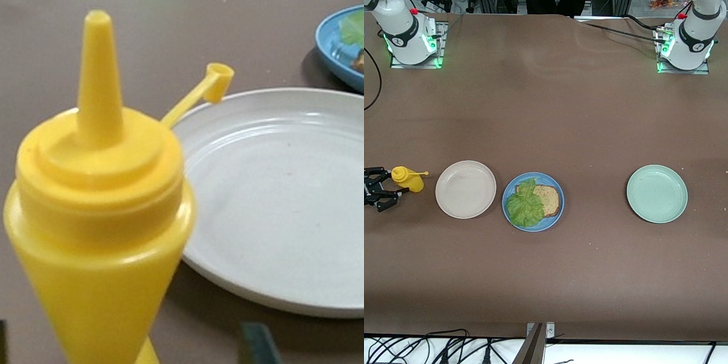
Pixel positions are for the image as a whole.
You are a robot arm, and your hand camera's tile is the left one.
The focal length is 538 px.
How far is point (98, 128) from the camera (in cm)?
11.6
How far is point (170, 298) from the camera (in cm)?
27.1
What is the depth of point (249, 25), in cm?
55.8
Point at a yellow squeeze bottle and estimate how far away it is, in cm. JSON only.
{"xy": [104, 231], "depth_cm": 11.2}
